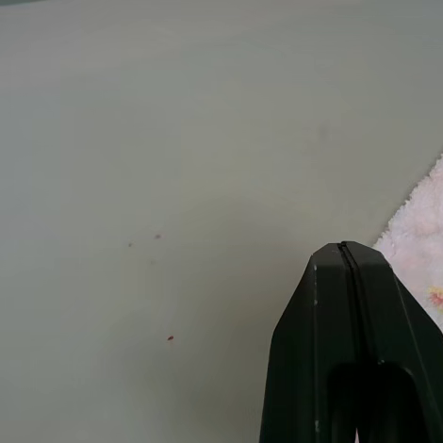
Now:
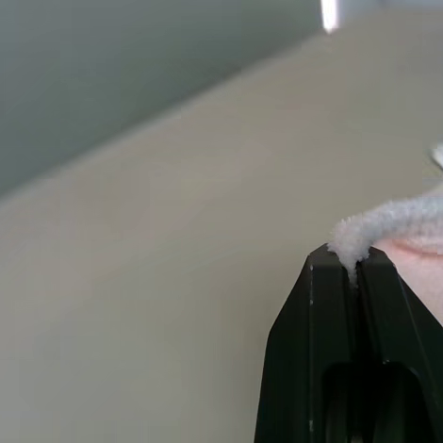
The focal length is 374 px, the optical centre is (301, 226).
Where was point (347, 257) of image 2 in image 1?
moved
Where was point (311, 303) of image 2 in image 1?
on the gripper
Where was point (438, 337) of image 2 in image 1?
on the gripper
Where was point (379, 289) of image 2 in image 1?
on the gripper
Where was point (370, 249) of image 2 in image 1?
on the gripper
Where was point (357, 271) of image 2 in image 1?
on the gripper
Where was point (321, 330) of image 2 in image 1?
on the gripper
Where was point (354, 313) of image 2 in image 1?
on the gripper
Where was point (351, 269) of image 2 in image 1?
on the gripper
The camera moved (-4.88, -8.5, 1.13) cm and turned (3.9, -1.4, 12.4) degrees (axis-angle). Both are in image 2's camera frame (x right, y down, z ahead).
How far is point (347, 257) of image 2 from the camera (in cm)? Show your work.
Same point in image 1: it moved, so can't triangulate
Depth by eye: about 8.2 cm
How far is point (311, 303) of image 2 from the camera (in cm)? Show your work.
Same point in image 1: it moves with the camera, so can't triangulate
Depth by eye: about 6.8 cm
